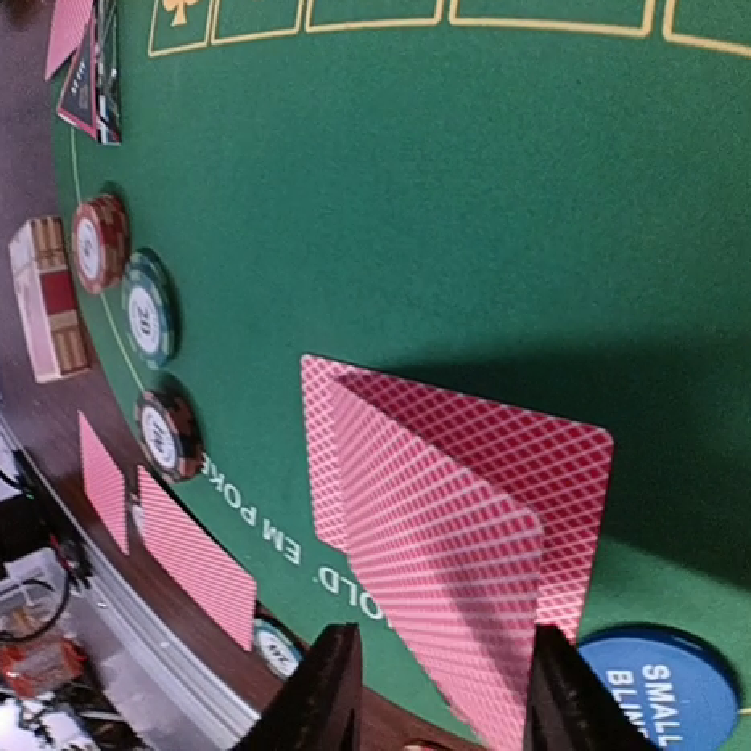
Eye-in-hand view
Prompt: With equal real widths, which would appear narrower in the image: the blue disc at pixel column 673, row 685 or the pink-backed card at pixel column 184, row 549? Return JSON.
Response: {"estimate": "the pink-backed card"}

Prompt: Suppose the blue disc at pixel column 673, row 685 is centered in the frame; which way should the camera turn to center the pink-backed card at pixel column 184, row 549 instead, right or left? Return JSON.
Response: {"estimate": "left"}

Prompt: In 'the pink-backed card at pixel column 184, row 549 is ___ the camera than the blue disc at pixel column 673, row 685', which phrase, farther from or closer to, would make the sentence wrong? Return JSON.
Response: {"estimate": "closer to"}

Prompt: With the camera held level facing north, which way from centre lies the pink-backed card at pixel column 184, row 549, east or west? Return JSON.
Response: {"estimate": "west"}

